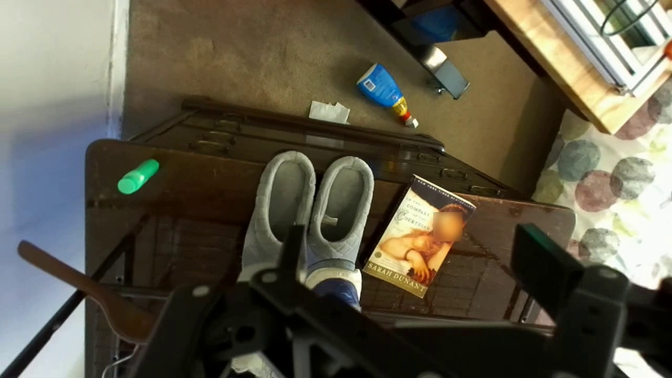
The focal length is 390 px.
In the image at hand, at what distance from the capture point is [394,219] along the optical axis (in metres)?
0.694

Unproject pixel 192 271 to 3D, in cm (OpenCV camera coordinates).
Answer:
(-26.2, 14.3, 69.0)

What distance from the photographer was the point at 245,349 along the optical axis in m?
0.112

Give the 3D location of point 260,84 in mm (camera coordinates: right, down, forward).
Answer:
(-273, -374, 1341)

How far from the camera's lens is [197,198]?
0.645 m

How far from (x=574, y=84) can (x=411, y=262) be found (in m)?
0.426

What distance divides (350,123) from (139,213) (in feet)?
3.039

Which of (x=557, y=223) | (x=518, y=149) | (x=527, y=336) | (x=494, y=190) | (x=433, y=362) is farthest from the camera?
(x=518, y=149)

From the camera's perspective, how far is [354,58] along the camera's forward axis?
1.362 metres

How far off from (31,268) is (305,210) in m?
0.801

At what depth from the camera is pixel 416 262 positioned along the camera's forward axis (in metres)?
0.727

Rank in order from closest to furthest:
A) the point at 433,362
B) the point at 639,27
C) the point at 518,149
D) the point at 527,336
the point at 433,362
the point at 527,336
the point at 639,27
the point at 518,149

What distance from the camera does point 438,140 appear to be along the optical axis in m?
1.450

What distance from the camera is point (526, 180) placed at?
1.630 meters

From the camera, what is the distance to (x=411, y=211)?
0.693m

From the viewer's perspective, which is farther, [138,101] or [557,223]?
[138,101]

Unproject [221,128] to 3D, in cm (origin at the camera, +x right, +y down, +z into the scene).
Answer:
(-28.5, -15.2, 93.6)

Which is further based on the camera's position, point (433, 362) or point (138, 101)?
point (138, 101)

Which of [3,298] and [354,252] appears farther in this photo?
[3,298]

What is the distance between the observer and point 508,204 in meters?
0.749

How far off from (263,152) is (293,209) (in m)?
0.154

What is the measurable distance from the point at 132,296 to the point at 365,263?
1.259 feet

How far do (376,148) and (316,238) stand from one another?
59.7cm
